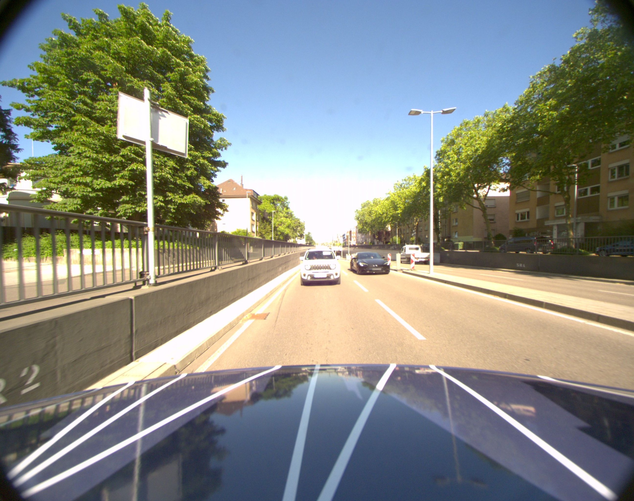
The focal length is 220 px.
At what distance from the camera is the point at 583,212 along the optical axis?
23.6m

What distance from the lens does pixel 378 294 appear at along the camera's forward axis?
816 centimetres

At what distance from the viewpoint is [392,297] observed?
7.59m

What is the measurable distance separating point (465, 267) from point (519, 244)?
202 inches

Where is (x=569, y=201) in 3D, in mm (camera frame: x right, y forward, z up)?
(22667, 20102, 4630)

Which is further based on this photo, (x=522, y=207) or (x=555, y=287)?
(x=522, y=207)

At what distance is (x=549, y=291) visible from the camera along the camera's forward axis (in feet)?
27.6

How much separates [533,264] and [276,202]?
161 feet

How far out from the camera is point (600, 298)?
731cm

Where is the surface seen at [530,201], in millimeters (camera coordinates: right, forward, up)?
(28212, 29583, 6868)

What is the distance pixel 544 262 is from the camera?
557 inches

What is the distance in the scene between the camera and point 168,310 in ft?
11.5

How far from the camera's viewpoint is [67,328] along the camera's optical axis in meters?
2.20

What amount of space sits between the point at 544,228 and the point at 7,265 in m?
40.5

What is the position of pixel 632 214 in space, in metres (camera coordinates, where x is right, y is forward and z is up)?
(27.94, 19.77, 3.42)

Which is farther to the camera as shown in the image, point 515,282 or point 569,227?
point 569,227

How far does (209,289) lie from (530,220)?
130 ft

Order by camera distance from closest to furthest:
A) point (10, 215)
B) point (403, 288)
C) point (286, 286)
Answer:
point (403, 288) → point (286, 286) → point (10, 215)

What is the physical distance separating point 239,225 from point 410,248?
3828cm

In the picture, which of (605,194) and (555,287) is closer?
(555,287)

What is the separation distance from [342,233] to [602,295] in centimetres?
5304

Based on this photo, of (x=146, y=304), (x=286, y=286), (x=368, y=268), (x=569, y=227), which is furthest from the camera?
(x=569, y=227)

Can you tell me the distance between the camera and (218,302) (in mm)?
5275
